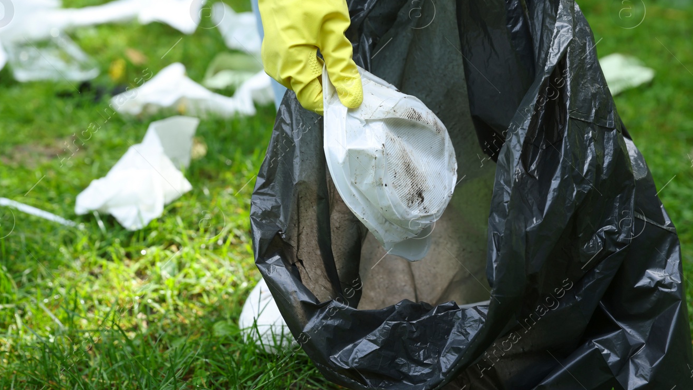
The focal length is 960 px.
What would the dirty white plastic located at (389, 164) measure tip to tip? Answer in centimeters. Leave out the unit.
16.3
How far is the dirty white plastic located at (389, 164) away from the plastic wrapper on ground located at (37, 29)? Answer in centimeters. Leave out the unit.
84.7
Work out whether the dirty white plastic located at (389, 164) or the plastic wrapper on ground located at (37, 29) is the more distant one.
plastic wrapper on ground
